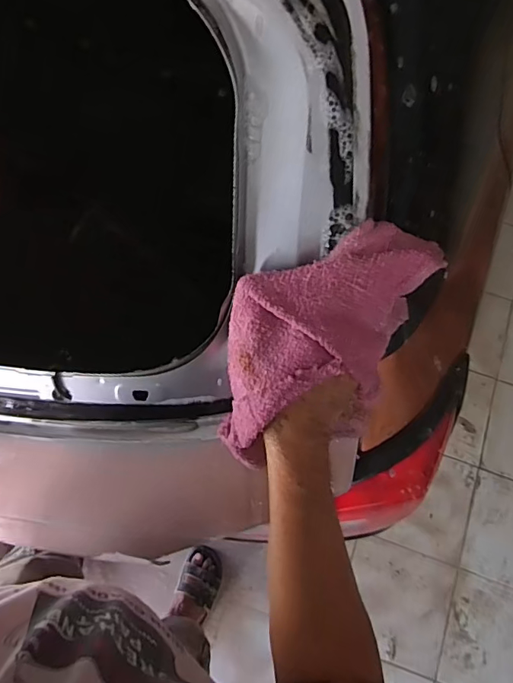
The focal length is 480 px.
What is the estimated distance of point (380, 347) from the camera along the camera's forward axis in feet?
1.334

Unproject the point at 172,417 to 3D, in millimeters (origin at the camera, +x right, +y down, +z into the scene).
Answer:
(-76, 69, 440)

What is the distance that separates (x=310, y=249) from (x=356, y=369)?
10.1 centimetres

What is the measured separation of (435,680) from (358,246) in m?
1.430

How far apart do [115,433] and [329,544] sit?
213 mm

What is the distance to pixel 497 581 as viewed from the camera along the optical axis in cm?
139.8

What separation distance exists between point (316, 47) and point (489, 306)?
1.638 metres

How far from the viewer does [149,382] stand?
42.6 centimetres

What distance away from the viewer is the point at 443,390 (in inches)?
21.19

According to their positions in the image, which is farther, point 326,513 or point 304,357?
point 326,513

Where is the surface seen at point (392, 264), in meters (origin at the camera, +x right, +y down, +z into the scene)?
(0.102, -0.058, 0.364)

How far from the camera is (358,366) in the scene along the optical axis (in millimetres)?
386

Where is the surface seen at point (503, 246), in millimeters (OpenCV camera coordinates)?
(895, -343, 1754)

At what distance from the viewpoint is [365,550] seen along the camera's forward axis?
1.410 meters

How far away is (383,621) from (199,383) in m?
1.265

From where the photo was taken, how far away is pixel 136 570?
133.6 centimetres

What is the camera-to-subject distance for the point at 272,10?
0.312 m

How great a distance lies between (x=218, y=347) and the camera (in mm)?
421

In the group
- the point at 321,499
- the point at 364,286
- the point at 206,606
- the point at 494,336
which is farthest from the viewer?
the point at 494,336

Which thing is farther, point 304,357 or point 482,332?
point 482,332

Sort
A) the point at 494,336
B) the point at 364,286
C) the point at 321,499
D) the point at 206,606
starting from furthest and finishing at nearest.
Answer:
the point at 494,336
the point at 206,606
the point at 321,499
the point at 364,286

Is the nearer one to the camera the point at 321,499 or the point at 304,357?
the point at 304,357

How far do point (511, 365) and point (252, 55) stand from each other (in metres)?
1.624
